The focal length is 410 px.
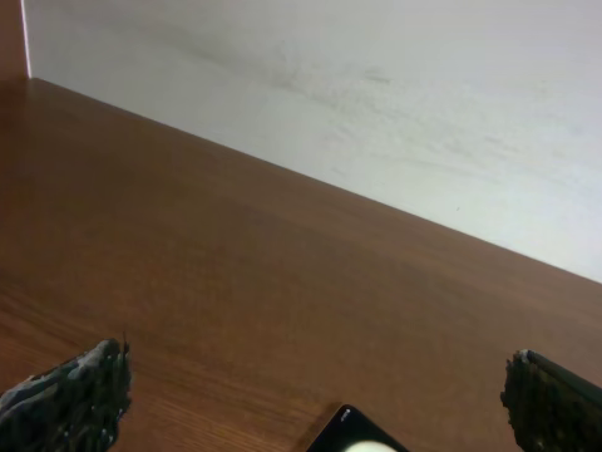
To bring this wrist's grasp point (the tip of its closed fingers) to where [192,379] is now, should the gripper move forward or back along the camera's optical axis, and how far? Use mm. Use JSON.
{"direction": "forward", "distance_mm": 188}

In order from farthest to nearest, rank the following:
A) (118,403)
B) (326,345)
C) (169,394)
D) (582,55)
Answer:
(582,55) → (326,345) → (169,394) → (118,403)

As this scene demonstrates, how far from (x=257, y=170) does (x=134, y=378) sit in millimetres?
376

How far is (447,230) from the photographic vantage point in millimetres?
605

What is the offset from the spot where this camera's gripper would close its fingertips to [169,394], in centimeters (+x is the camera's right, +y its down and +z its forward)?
(-9.0, 7.6, 17.4)

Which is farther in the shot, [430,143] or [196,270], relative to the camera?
[430,143]

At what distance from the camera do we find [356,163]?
23.79 inches

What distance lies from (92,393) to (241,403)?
0.695ft

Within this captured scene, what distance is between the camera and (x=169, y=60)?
600 millimetres

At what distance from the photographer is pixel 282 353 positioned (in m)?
0.32

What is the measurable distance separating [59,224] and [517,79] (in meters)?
0.55

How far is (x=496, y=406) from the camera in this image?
33.1 cm

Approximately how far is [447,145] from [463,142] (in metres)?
0.02

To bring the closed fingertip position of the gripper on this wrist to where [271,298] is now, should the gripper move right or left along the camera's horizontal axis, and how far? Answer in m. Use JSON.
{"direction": "left", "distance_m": 0.031}

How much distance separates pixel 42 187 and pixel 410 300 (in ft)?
1.30

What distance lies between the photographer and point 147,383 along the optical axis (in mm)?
272

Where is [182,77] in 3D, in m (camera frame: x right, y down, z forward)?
(-0.173, -0.218, 0.606)

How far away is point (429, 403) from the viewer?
0.32m

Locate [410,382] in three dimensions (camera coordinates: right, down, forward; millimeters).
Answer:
(91, 129, 330)

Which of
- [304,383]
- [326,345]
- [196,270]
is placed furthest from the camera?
[196,270]

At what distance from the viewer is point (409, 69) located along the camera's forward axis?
0.53 metres

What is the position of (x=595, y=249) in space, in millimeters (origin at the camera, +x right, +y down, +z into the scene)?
(438, 35, 576)

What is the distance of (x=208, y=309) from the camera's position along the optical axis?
0.34 meters

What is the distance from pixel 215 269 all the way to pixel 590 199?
51.9cm

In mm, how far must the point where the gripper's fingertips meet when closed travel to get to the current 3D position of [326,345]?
257

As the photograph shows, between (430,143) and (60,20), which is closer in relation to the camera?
(430,143)

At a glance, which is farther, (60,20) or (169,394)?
(60,20)
